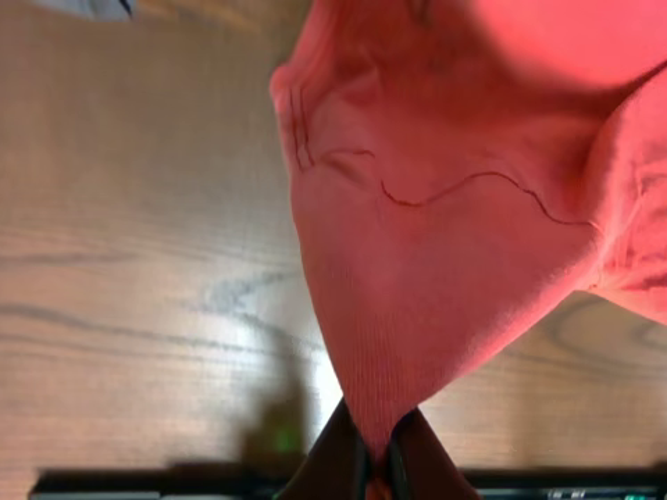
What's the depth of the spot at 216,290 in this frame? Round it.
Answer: about 15 inches
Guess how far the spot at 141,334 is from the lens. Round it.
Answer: about 15 inches
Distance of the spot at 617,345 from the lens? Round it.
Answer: about 17 inches
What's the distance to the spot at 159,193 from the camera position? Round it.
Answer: about 14 inches
